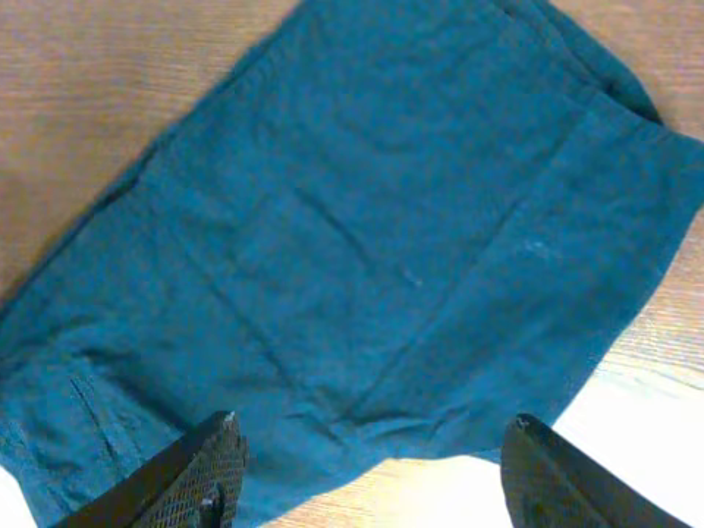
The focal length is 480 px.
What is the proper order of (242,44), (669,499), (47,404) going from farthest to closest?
(47,404), (242,44), (669,499)

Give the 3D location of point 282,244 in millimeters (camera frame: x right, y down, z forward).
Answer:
(-48, -14, 336)

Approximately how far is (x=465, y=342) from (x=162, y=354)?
0.22 meters

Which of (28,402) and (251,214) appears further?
(28,402)

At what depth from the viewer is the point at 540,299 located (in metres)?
0.30

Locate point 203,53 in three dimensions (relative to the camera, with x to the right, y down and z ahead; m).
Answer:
(-0.108, -0.153, 0.350)

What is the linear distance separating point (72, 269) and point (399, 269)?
250mm

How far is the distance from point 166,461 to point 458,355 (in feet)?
0.85

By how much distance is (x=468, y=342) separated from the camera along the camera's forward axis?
1.012ft

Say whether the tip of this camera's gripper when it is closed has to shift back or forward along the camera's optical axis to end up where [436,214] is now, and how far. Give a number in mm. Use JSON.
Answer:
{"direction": "forward", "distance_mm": 220}

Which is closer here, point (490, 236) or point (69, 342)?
point (490, 236)

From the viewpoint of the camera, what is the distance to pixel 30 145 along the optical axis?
379 mm

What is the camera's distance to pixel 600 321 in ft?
0.96

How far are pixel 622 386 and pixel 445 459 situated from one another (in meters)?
0.12

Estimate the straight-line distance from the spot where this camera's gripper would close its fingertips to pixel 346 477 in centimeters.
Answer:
25.5

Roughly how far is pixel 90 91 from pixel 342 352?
0.28 m

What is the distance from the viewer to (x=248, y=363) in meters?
0.34

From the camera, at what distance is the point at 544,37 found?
0.30 m

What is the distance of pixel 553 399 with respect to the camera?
0.30m

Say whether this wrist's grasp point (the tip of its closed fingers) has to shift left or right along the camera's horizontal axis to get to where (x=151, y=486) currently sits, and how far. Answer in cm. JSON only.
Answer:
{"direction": "left", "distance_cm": 3.0}

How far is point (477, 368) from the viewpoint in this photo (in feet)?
1.01

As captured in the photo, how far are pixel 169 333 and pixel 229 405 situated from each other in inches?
2.71

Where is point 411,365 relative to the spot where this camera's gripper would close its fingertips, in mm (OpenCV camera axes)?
(36, 34, 222)

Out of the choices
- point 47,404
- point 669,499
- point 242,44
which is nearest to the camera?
point 669,499

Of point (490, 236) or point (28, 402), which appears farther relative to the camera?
point (28, 402)

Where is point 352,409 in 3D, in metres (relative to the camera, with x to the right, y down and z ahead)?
(0.001, 0.099, 0.324)

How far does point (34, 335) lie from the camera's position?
1.229 ft
